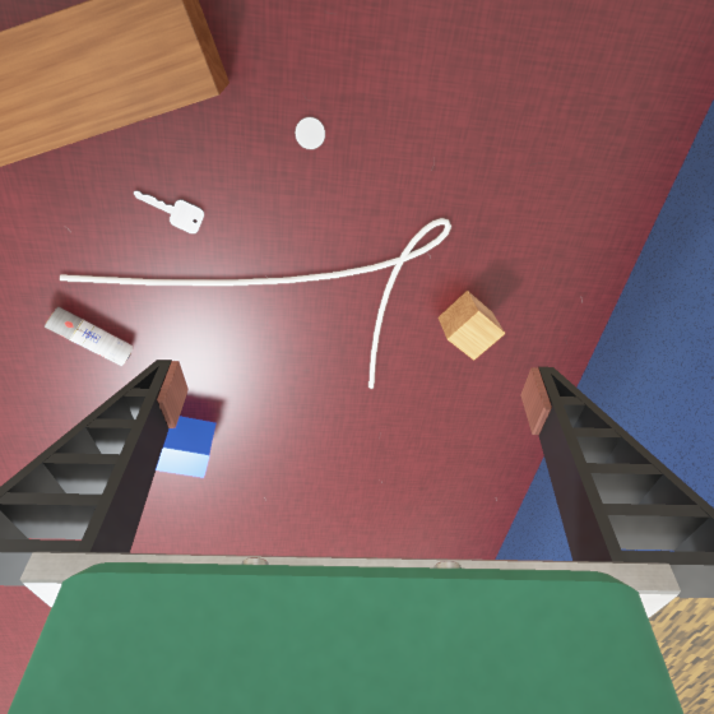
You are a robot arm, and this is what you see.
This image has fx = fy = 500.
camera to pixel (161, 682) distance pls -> 0.071 m.
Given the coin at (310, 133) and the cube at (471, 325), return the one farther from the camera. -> The cube.
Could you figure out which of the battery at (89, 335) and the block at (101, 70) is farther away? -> The battery.
